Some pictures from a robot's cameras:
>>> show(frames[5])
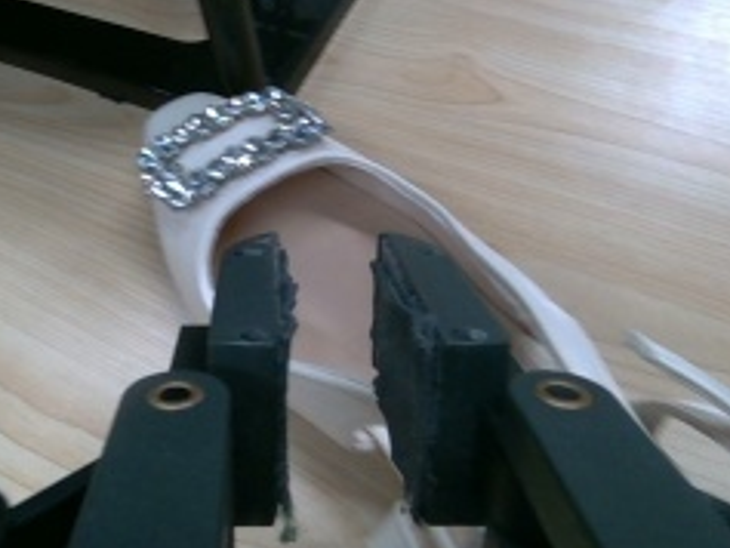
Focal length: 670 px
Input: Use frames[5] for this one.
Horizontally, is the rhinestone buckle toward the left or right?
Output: left
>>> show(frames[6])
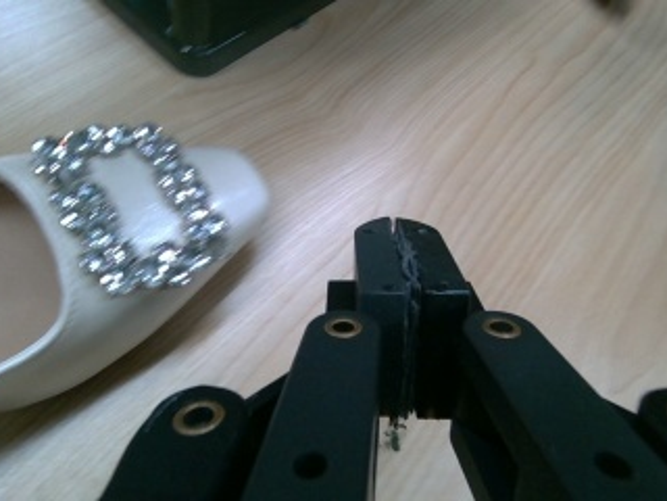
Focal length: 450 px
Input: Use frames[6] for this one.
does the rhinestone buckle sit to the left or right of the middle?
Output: left
